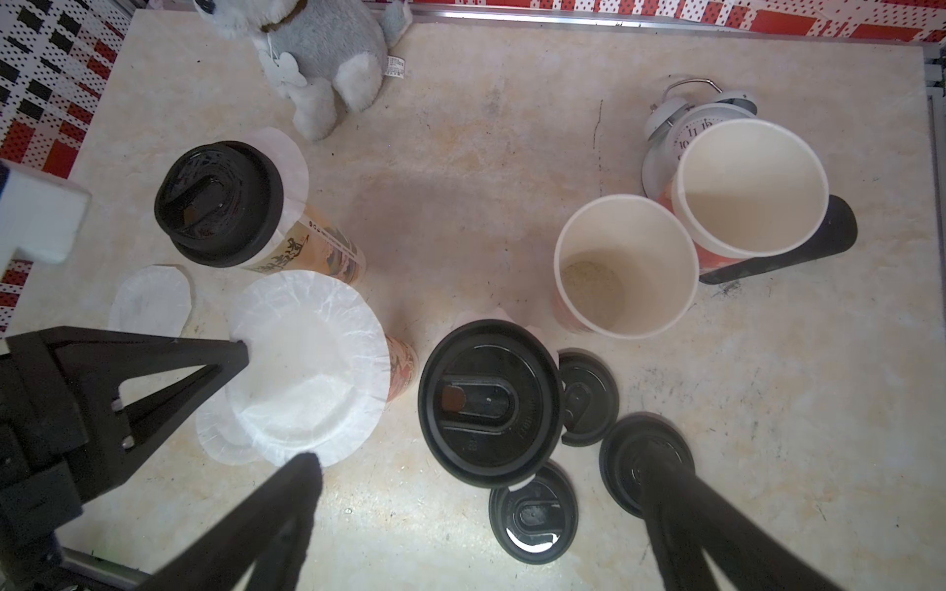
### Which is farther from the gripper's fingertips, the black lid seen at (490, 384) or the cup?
the cup

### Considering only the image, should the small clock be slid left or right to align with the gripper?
left

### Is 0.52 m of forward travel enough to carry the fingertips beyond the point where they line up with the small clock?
yes

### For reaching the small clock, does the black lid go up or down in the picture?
up

